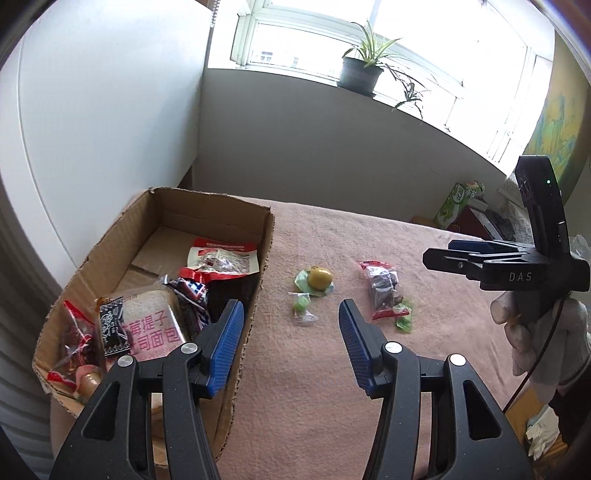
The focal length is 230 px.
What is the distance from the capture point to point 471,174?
811 mm

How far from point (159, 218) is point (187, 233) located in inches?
1.85

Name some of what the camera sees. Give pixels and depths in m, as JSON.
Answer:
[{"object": "bread pack", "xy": [151, 325], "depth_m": 0.144}, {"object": "green wrapper", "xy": [404, 323], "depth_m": 0.251}, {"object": "potted plant", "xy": [360, 70], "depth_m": 0.543}, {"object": "green carton", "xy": [458, 199], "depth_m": 0.837}, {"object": "red-white pouch", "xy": [221, 258], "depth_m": 0.209}, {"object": "small green candy", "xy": [301, 304], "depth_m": 0.235}]

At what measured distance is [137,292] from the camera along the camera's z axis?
160mm

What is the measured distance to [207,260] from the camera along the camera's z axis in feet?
0.659

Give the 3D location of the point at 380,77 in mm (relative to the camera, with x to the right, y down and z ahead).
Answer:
(305, -576, 581)

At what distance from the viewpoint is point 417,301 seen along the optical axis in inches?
11.20

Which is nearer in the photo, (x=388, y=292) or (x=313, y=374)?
(x=313, y=374)

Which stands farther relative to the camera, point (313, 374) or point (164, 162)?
point (164, 162)

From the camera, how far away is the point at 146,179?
369 millimetres

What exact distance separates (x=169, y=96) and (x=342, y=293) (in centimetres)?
51.4

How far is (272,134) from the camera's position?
691mm

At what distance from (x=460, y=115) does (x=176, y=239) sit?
6.906 ft

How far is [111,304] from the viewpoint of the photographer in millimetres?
145

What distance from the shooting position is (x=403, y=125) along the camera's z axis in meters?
0.675

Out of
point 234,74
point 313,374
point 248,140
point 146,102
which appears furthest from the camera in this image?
point 248,140

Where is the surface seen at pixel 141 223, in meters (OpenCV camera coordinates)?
(-0.183, -0.026, 0.234)

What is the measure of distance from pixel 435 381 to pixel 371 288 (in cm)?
22.1
